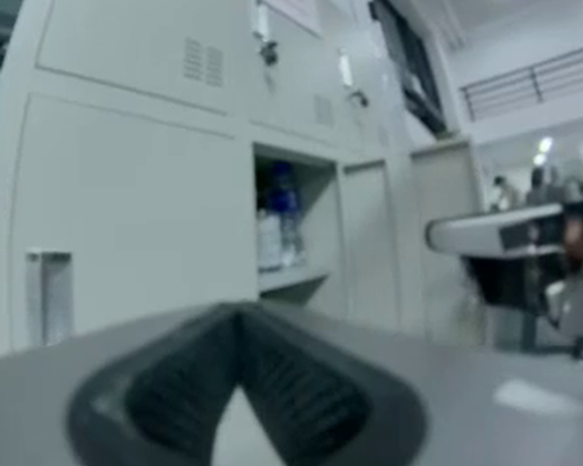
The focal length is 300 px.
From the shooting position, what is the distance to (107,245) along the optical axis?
26.0cm

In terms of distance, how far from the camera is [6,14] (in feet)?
1.66

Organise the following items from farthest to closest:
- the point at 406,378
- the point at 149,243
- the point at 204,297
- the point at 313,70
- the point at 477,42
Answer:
the point at 477,42
the point at 313,70
the point at 204,297
the point at 149,243
the point at 406,378

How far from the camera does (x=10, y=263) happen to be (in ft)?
0.63

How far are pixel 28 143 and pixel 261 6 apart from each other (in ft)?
1.51

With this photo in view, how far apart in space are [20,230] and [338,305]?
1.880 ft

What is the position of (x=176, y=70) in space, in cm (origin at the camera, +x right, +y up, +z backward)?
(-14.1, 20.1, -31.5)

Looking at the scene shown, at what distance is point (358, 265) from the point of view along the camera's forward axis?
606mm

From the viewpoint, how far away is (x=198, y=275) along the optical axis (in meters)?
0.34

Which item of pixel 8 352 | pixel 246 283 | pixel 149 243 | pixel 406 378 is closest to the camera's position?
pixel 406 378

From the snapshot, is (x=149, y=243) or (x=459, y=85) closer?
(x=149, y=243)

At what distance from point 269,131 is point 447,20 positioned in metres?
6.60

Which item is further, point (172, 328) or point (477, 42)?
point (477, 42)

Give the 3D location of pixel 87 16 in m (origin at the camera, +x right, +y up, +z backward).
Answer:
(-0.222, 0.232, -0.222)

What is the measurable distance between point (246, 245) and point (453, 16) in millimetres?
6672

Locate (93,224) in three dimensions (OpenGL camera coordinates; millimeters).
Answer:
(-187, 1, -249)

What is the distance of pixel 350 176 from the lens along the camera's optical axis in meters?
0.60

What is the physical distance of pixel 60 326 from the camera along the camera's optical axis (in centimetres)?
22.5

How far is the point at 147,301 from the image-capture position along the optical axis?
292 mm

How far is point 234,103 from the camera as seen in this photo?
0.39 meters

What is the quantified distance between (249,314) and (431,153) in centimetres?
50.0

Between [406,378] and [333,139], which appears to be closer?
[406,378]

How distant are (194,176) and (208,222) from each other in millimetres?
58
